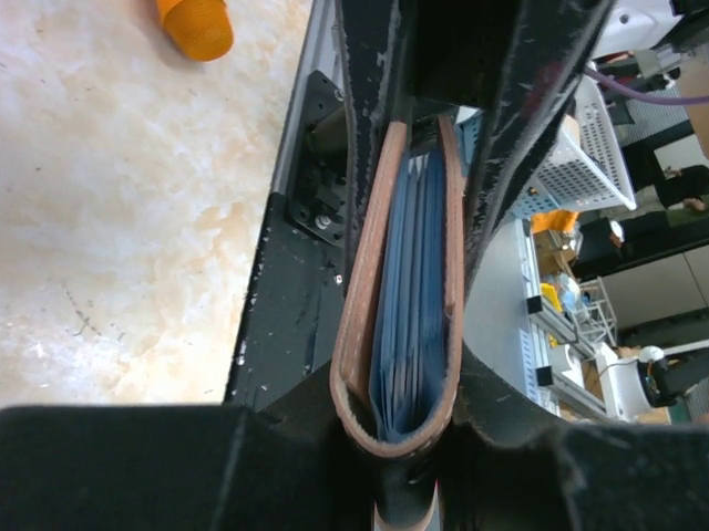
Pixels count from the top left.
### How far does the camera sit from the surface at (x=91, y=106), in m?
0.316

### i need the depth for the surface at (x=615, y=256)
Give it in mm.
4045

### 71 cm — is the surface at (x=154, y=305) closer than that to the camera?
yep

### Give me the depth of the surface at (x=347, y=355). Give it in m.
0.079

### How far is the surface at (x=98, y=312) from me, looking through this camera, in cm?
27.8

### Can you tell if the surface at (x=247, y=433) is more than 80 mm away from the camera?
nope

